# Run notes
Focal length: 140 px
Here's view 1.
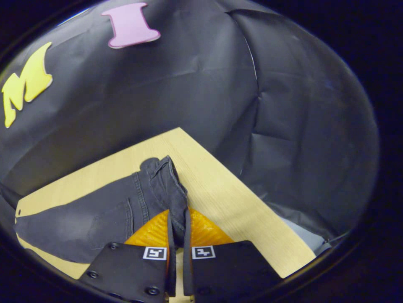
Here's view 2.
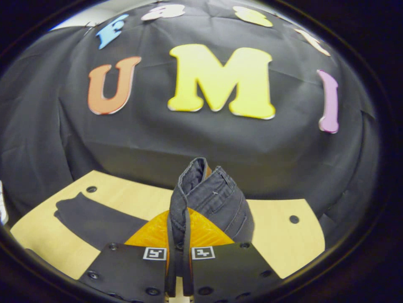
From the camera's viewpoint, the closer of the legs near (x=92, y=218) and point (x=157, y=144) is the legs near (x=92, y=218).
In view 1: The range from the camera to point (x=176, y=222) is 4.2 in.
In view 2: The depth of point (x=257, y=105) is 16.3 in.
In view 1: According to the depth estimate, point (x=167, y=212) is 4.8 in from the camera.
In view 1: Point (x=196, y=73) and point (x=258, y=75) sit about 11.8 in from each other.
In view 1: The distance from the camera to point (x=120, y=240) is 4.7 in.
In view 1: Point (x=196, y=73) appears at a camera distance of 16.2 in.
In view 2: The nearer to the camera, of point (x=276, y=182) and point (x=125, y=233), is point (x=125, y=233).
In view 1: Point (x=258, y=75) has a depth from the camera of 18.6 in.
